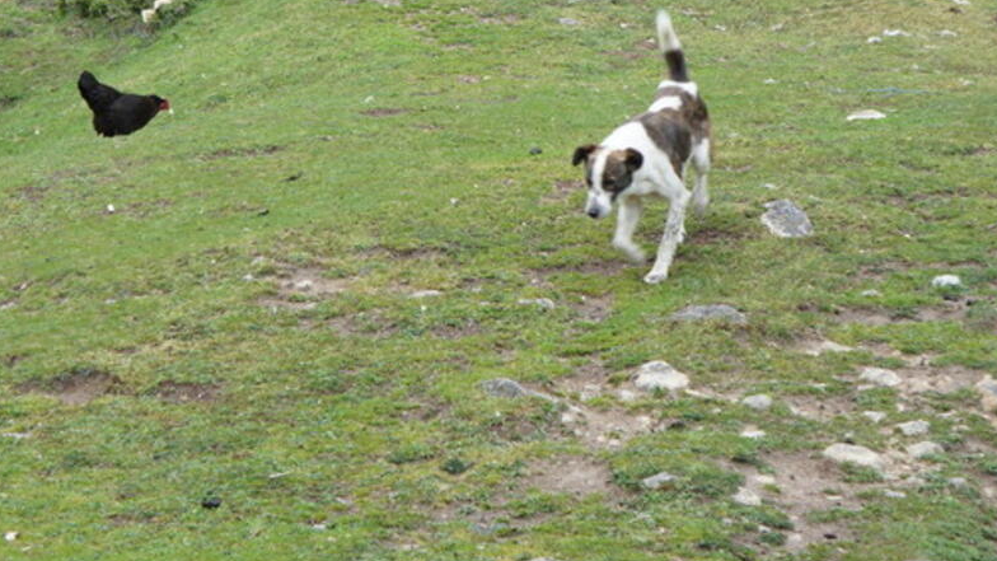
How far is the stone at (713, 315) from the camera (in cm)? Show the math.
Edges: (670, 315), (747, 320)
Real size ≈ 21.5 cm
Size in pixels = sqrt((747 - 670)^2 + (320 - 315)^2) = 77 px
Focal length ≈ 3390 px
Distance from the camera = focal length * real size / size in pixels = 3390 * 21.5 / 77 = 946.6 cm
